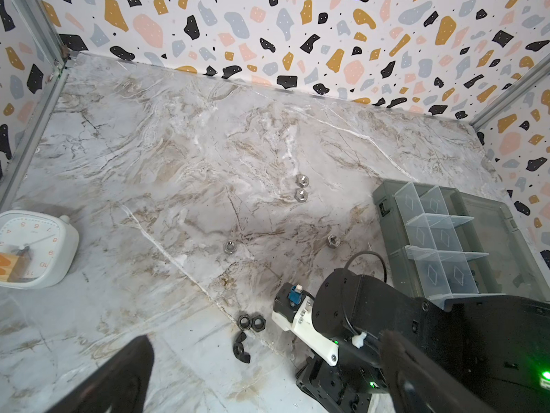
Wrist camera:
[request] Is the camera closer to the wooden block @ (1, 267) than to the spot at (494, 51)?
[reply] yes
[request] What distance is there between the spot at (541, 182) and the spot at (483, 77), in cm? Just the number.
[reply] 31.5
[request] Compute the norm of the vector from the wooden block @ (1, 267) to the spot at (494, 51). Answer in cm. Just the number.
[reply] 106.1
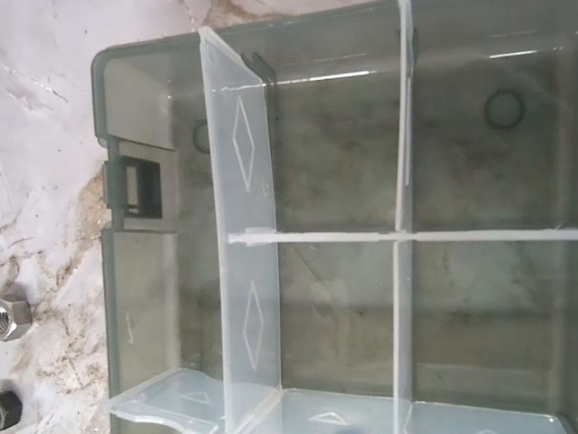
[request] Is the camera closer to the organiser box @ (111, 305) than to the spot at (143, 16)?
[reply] yes
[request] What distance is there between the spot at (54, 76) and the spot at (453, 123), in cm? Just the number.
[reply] 22.4
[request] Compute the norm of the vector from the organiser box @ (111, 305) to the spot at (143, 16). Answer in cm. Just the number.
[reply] 14.7
